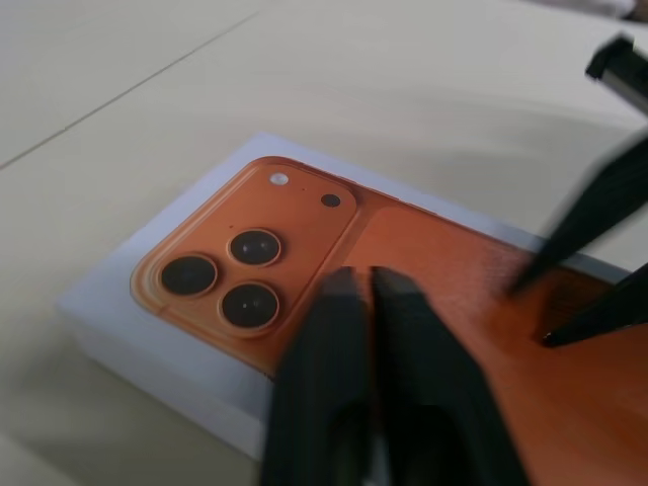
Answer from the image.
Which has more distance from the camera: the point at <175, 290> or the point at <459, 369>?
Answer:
the point at <175, 290>
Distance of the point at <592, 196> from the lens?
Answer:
approximately 11.7 centimetres
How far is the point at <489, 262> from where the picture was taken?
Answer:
approximately 12.0 centimetres
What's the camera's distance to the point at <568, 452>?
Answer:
approximately 8.5 centimetres
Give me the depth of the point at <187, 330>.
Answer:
approximately 9.4 centimetres
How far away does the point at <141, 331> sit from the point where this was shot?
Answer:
approximately 9.3 centimetres
